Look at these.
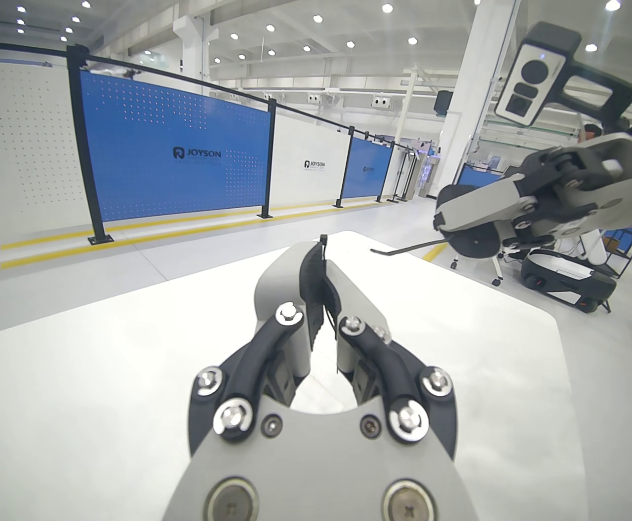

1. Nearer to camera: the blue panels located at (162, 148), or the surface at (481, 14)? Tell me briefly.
It's the blue panels located at (162, 148).
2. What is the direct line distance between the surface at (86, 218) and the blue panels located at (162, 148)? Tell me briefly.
About 71 cm.
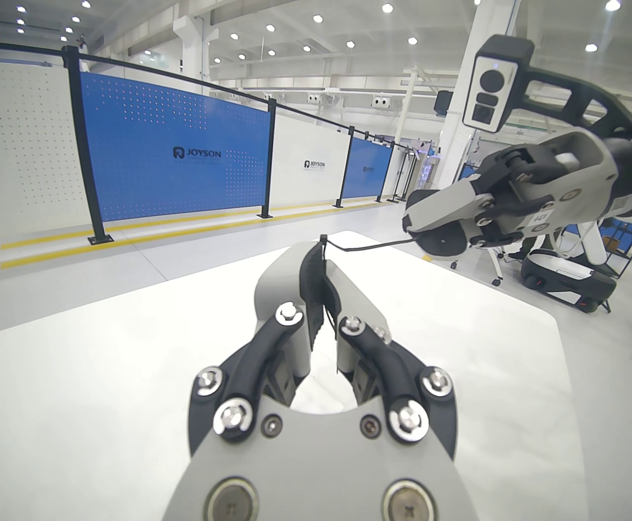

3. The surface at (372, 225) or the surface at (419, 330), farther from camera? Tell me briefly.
The surface at (372, 225) is the more distant one.
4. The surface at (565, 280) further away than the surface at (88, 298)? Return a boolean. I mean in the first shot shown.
True
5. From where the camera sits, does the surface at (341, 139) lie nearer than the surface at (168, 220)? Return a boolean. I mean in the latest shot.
False
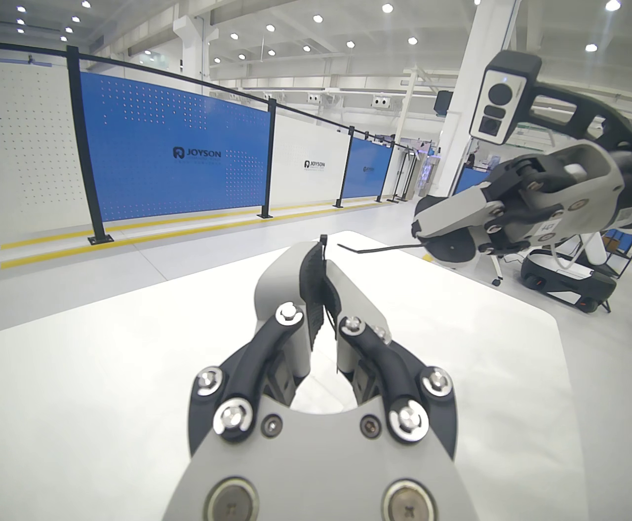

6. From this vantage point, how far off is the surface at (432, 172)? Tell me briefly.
Around 428 cm.
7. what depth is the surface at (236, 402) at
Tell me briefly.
That's 6 cm.
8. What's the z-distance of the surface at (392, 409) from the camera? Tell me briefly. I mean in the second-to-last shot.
It's about 6 cm away.
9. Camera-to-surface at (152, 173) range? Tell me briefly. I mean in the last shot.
170 cm.
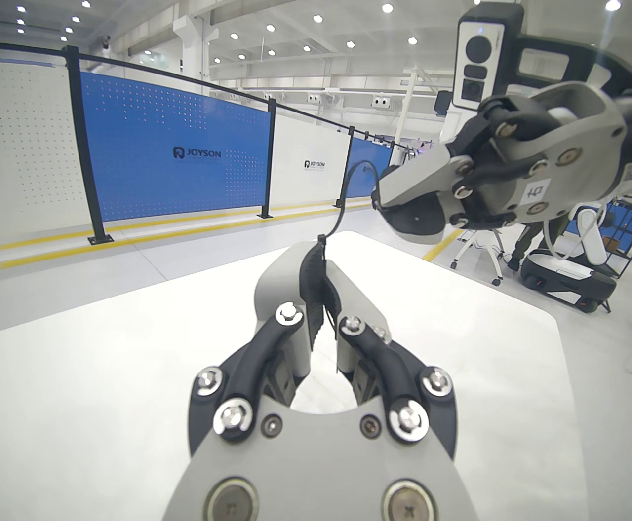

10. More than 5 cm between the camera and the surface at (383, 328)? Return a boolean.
True
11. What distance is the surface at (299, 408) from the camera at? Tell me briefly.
It's about 25 cm away.
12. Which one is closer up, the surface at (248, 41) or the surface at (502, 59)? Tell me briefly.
Pretty sure it's the surface at (502, 59).
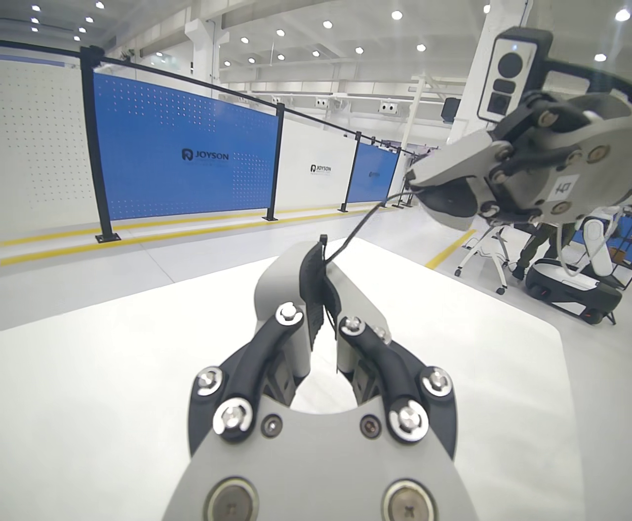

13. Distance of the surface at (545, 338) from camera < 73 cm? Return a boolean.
True
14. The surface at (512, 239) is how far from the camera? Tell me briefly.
I'd say 366 cm.
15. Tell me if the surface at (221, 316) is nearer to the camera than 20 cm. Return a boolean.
False
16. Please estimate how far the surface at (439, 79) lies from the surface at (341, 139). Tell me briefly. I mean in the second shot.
Roughly 320 cm.
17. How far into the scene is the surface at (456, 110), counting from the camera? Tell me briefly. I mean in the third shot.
It's 350 cm away.
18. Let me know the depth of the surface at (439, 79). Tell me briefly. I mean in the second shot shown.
Looks like 454 cm.
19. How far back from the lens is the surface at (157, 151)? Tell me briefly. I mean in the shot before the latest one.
Roughly 166 cm from the viewpoint.
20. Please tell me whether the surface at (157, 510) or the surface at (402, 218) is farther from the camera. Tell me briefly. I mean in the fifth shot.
It would be the surface at (402, 218).
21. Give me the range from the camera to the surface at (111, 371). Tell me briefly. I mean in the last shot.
Its depth is about 25 cm.
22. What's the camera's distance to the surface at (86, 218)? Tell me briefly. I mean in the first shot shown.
The surface at (86, 218) sits about 155 cm away.
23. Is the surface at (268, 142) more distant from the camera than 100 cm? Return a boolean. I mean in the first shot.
True
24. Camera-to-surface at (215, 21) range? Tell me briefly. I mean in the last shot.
That's 418 cm.
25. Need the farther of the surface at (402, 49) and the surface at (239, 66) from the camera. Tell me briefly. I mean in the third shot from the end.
The surface at (239, 66).
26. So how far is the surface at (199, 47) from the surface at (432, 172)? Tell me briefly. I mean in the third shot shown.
Just about 497 cm.
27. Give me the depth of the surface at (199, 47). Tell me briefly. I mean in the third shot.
Looks like 417 cm.
